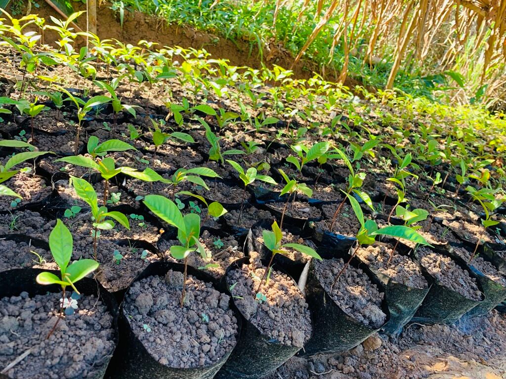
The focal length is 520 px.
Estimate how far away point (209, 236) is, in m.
0.840
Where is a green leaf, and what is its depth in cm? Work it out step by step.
Pixel: (401, 234)
Edge pixels: (373, 232), (429, 244)
Span in pixels = √((429 - 373)² + (244 - 232)²) = 57 px
Physical span ≈ 7.7 cm
Distance from the camera = focal length × physical span / span in pixels = 520 × 7.7 / 57 = 70.2 cm
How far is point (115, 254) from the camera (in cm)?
71.8
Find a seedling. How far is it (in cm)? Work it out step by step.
Pixel: (63, 262)
Edge pixels: (46, 339), (61, 219)
Span in pixels = √((61 - 46)² + (339 - 219)²) = 121 px
Physical span ≈ 12.9 cm
Distance from the camera = focal length × physical span / span in pixels = 520 × 12.9 / 121 = 55.4 cm
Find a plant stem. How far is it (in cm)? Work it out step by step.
Pixel: (59, 316)
Edge pixels: (47, 339), (64, 287)
Span in pixels = √((64 - 47)² + (339 - 287)²) = 55 px
Physical span ≈ 6.2 cm
Distance from the camera = focal length × physical span / span in pixels = 520 × 6.2 / 55 = 58.6 cm
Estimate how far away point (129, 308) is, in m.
0.632
